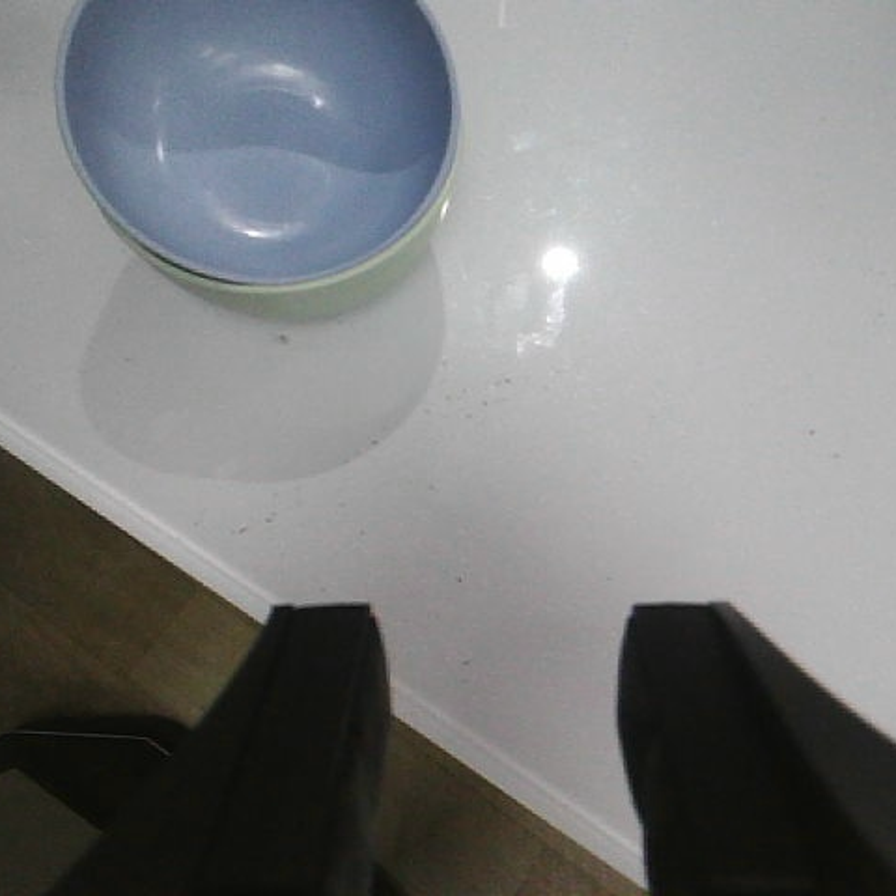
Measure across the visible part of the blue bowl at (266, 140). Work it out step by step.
Physical size ≈ 13.1 cm
Edge pixels: (66, 144), (454, 144)
Size in the image = 454 - 66 = 388 px
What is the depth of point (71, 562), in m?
1.078
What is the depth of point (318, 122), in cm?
38.6
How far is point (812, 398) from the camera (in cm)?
36.1
